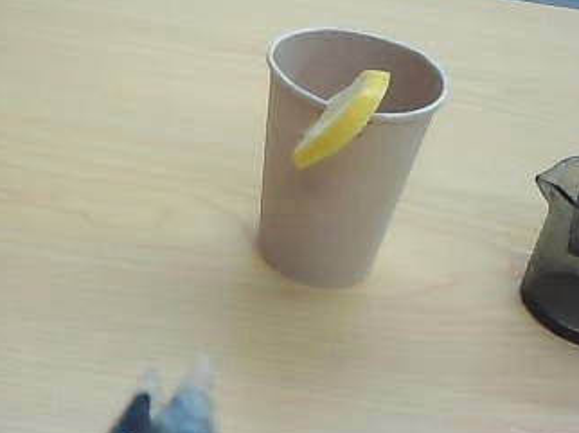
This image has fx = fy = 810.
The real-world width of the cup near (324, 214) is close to 2 inches.
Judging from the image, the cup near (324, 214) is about 4 inches long.
